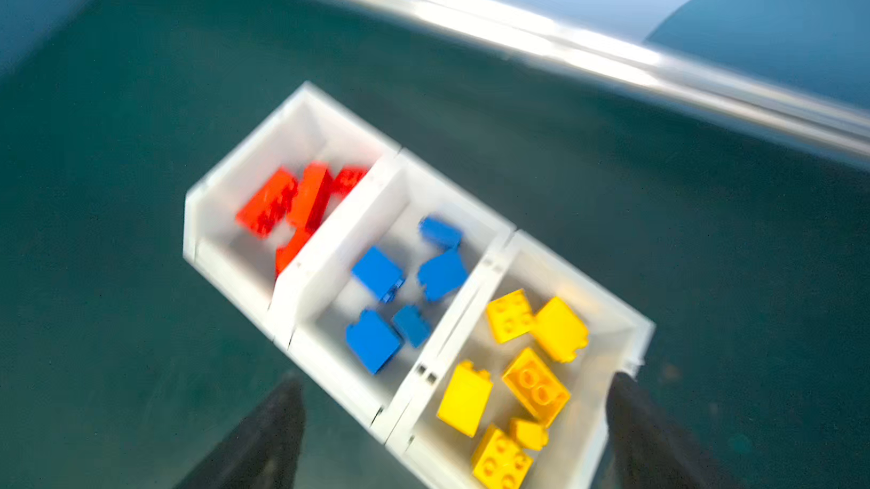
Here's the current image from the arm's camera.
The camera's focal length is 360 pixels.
Is this statement true or false: the blue brick at <442, 274> is not to the left of the small red lego at <260, 214>?
[A] false [B] true
[B]
Looking from the camera, on which side of the small red lego at <260, 214> would you find the blue brick at <442, 274>, left or right?
[A] left [B] right
[B]
